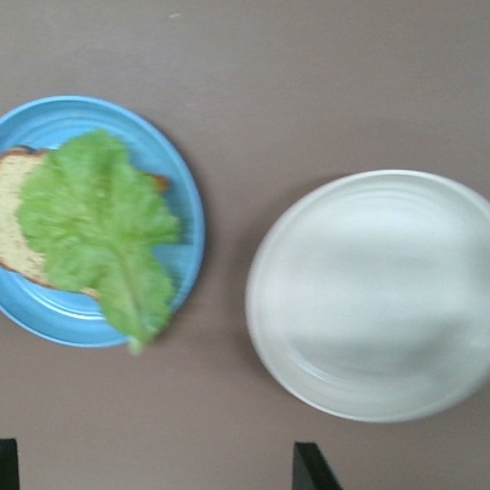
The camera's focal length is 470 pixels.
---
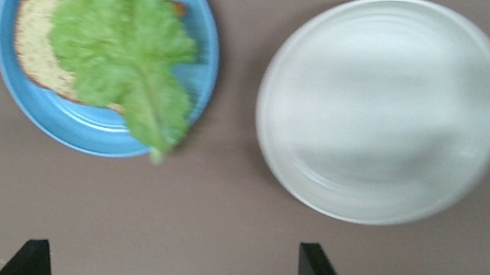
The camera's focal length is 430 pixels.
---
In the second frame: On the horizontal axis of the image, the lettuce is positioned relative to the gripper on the left.
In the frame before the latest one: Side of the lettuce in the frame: left.
